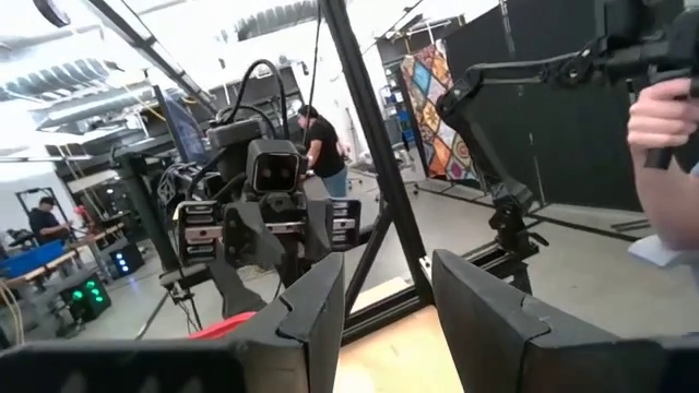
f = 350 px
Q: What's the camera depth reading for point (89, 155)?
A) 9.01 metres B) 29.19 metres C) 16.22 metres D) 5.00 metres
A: D)
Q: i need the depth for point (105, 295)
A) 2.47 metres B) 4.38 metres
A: B)
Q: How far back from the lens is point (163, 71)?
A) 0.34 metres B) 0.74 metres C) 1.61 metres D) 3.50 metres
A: D)
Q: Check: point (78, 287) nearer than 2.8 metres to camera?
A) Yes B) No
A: B)
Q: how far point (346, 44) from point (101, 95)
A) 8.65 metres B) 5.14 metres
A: B)
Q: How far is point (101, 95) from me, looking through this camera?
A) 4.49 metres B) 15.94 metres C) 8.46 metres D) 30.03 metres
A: A)
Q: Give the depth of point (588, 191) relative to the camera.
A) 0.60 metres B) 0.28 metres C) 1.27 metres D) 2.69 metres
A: D)
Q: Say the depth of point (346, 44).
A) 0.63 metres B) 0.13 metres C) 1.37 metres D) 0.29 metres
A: A)
